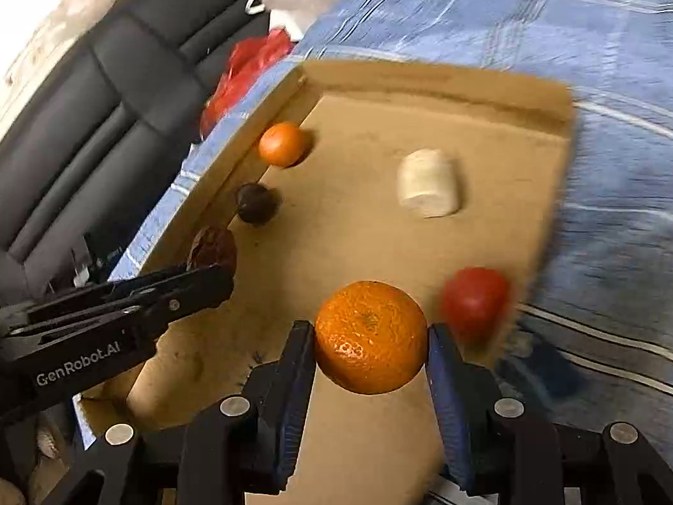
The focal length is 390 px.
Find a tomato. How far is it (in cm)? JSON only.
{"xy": [473, 301], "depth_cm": 15.4}
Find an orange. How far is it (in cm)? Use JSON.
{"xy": [370, 329], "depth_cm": 10.8}
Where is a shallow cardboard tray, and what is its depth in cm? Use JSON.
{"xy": [370, 453], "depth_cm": 16.0}
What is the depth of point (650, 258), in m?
0.15
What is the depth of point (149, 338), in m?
0.12
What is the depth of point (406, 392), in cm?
17.0
